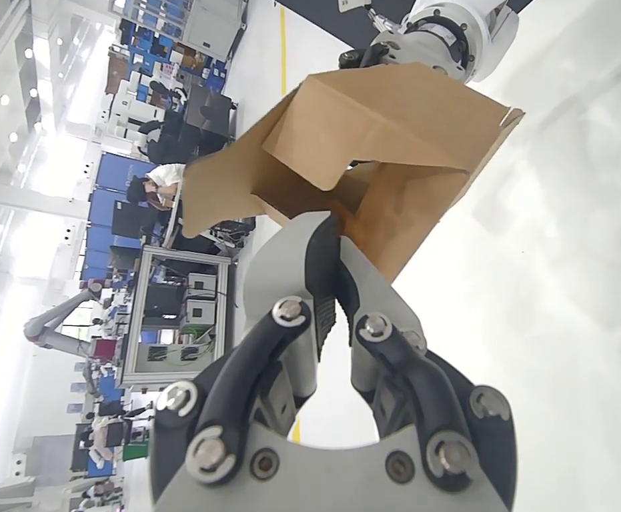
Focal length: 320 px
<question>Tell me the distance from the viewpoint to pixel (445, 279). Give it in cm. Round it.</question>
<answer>48 cm</answer>
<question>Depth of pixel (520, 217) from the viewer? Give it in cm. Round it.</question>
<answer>39 cm</answer>
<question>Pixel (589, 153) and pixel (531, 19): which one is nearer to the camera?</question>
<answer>Pixel (589, 153)</answer>
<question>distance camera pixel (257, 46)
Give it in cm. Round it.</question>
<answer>423 cm</answer>
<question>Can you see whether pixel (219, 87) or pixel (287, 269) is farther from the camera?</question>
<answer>Pixel (219, 87)</answer>
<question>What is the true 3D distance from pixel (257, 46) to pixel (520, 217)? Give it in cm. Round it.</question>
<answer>487 cm</answer>
